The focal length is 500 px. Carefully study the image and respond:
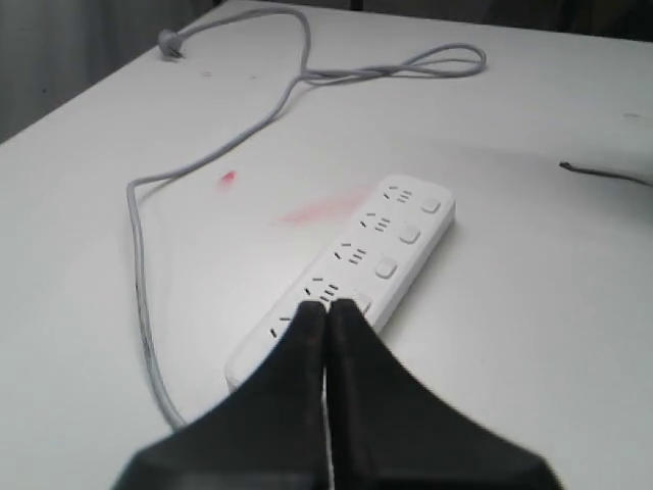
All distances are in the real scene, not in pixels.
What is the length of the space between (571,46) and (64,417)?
2.439 ft

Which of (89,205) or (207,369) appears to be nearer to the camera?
(207,369)

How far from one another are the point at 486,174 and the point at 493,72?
22.3cm

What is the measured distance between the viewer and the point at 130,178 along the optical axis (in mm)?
546

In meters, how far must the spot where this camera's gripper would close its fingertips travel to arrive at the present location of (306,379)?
0.039

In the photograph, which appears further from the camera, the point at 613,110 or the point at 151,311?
the point at 613,110

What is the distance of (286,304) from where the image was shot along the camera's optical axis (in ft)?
1.186

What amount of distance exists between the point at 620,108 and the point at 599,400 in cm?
39.2

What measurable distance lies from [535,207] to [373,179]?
15.6 cm

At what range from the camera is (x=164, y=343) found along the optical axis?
38.7cm

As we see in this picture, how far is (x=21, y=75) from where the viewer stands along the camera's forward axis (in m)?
0.920

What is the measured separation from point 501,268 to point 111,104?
1.728 feet

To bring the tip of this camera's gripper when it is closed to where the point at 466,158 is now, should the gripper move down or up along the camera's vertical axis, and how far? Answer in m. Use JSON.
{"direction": "up", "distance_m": 0.099}

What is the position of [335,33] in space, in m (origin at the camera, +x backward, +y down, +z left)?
(-0.788, -0.296, -0.017)

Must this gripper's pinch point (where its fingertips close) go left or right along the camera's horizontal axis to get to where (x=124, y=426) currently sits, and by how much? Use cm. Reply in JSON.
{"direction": "left", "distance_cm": 13.6}

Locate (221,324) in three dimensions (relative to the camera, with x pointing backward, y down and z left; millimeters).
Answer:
(-396, 80, 81)

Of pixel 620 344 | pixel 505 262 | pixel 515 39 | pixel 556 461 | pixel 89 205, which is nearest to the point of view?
pixel 556 461

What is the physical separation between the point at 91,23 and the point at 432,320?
933mm

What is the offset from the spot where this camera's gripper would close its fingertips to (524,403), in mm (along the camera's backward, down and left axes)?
(-215, 88, -131)

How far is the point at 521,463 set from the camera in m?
0.055

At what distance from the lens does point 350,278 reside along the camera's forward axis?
37.7 cm

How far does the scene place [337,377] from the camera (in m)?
0.096

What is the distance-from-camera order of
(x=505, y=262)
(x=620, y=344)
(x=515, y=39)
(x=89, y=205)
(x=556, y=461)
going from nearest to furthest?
(x=556, y=461)
(x=620, y=344)
(x=505, y=262)
(x=89, y=205)
(x=515, y=39)

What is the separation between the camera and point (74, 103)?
0.671 meters

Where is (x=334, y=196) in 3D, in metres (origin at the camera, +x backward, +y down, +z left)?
(-0.501, -0.026, -0.010)

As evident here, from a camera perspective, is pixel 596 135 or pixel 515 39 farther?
pixel 515 39

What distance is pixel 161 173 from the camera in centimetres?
54.9
